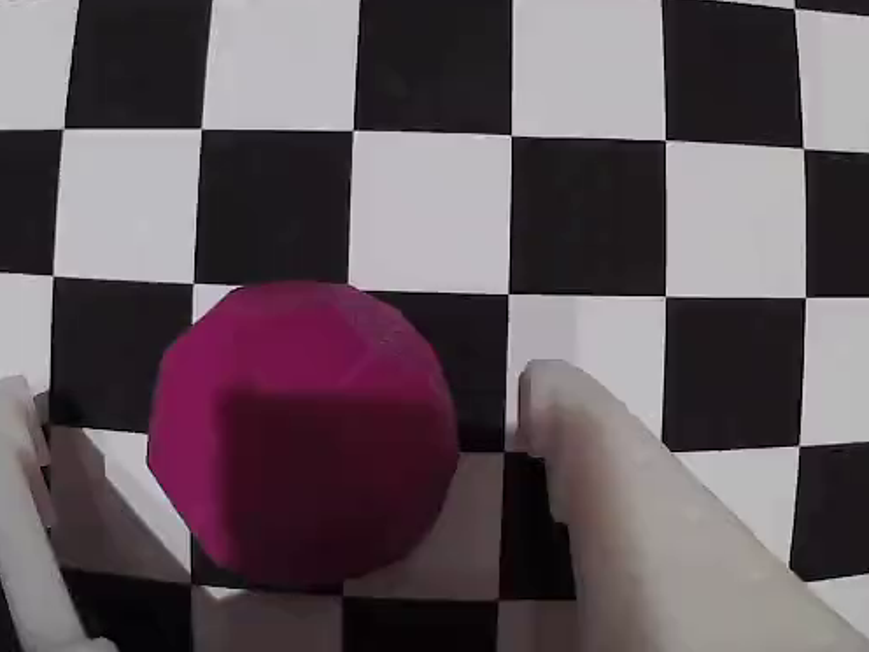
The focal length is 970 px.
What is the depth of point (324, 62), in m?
0.12
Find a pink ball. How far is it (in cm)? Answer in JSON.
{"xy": [305, 442], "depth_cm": 9.5}
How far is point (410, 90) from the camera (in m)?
0.12
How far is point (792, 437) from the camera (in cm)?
12.1
